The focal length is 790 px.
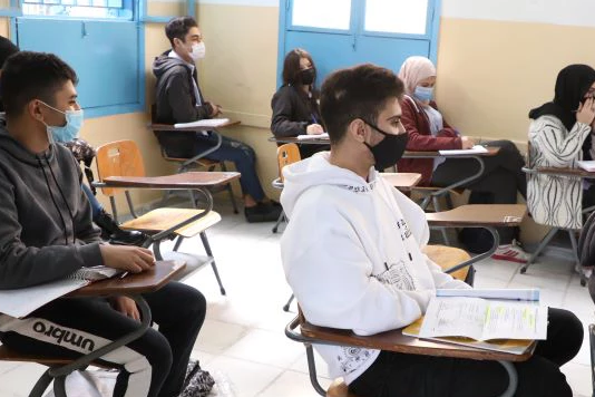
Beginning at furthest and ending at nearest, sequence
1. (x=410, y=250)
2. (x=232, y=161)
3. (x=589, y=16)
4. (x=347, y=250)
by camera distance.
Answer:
(x=232, y=161), (x=589, y=16), (x=410, y=250), (x=347, y=250)

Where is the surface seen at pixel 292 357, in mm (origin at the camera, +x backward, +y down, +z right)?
(-3227, 653, -19)

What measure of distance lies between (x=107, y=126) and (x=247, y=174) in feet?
3.08

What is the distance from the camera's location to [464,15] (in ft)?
16.2

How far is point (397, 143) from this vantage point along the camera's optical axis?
6.74 ft

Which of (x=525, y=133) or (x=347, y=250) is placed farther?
(x=525, y=133)

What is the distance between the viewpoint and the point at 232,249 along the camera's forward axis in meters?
4.72

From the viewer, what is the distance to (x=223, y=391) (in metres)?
2.92

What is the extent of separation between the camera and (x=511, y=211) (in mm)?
3069

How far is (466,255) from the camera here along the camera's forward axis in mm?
2997

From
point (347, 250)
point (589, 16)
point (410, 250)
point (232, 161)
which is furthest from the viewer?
point (232, 161)

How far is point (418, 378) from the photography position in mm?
1831

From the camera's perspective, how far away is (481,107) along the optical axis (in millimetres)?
4968

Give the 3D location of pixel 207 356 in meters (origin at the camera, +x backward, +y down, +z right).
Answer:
(-3.24, 0.64, -0.36)

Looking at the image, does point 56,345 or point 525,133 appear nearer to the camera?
point 56,345

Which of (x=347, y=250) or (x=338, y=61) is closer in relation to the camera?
(x=347, y=250)

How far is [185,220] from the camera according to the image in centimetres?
339

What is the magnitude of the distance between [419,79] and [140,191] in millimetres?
1962

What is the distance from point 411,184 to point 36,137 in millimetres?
1641

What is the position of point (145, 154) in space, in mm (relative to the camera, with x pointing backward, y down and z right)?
(-5455, -289, -1006)

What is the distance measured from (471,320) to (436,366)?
0.54ft

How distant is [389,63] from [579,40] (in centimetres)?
122

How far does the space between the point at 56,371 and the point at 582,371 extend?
207 centimetres
